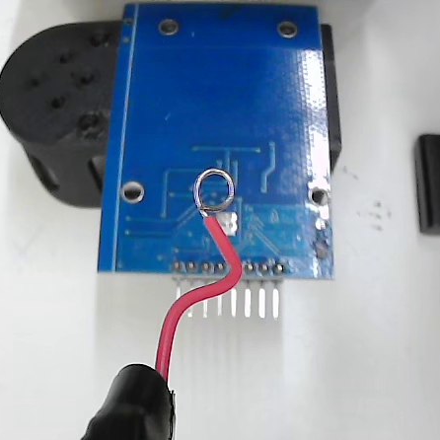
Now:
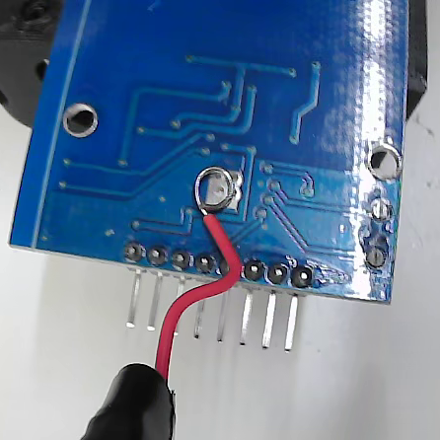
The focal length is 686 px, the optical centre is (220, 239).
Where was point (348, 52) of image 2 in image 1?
[290, 133]
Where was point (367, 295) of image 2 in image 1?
[319, 275]
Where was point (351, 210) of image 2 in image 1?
[302, 227]
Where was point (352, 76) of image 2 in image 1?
[294, 147]
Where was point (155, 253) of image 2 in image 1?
[191, 265]
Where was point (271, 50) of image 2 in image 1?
[243, 137]
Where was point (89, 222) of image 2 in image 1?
[147, 252]
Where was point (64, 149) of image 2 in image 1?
[125, 211]
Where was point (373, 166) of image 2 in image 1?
[313, 200]
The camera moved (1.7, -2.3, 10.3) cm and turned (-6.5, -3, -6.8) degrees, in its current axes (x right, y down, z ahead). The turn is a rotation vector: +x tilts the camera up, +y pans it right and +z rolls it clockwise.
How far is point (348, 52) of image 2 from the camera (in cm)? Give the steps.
Same point in image 1: (290, 133)
Lens distortion: too large to triangulate
Depth ≈ 15.8 cm
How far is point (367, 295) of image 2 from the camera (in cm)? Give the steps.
Same point in image 1: (319, 275)
Lens distortion: small
With the camera's turn undone = (319, 275) rotated by (6.5, 3, 6.8) degrees = (355, 211)
Parallax in y = 211 - 295 = -84 px
Pixels from centre = 211 - 239 = -28 px
Depth = (focal length · move down - pixels from centre · move ahead) / parallax = (686 · (-2.3) - (-28) · 10.3) / (-84) = (-1577.8 - (-288.4)) / (-84) = -1289.4 / (-84) = 15.4 cm
